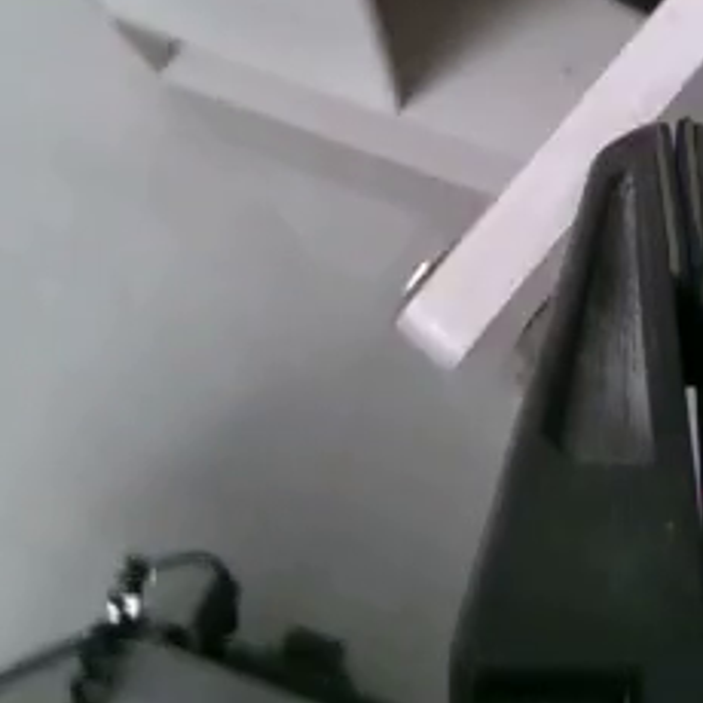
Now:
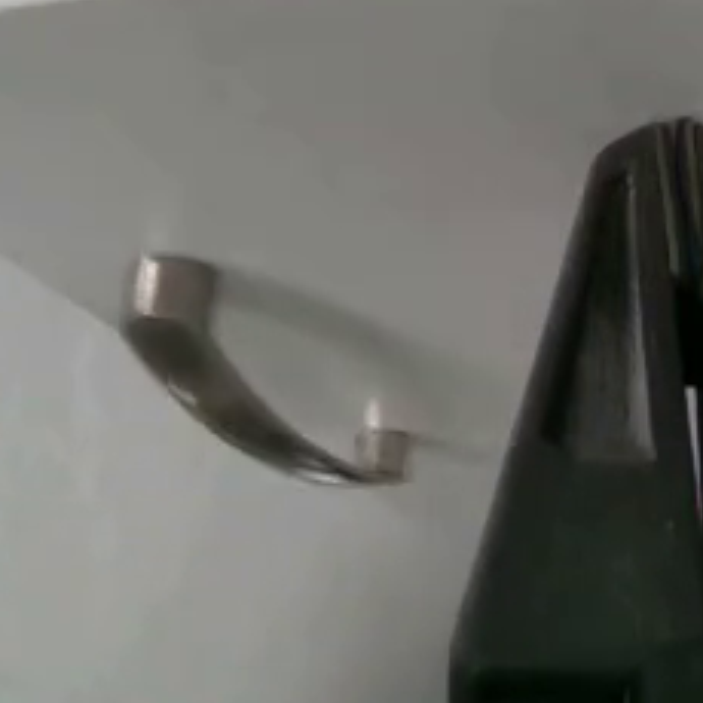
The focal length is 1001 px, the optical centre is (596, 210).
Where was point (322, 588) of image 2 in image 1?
[96, 319]
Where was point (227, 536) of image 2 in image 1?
out of view
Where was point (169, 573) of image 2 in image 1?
out of view
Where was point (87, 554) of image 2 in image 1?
out of view
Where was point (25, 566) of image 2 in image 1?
out of view
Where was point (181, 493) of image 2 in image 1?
out of view
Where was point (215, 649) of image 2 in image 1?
out of view
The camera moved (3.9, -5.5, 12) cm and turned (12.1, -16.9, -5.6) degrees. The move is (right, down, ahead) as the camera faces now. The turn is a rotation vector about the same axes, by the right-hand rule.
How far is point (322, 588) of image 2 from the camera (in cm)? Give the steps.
Match in image 1: (96, 319)
Lens distortion: small
Corrected for the turn = (96, 319) rotated by (-12.1, 16.9, 5.6) degrees = (397, 487)
Disparity in y = 487 - 588 = -101 px
Pixels from centre = 487 - 210 = 277 px
Depth = (focal length · move down - pixels from centre · move ahead) / disparity = (1001 · (-5.5) - 277 · 12) / (-101) = (-5505.5 - 3324) / (-101) = -8829.5 / (-101) = 87.4 cm
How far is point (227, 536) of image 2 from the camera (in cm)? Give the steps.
Match in image 1: out of view, so can't triangulate
Depth ≈ 90.4 cm
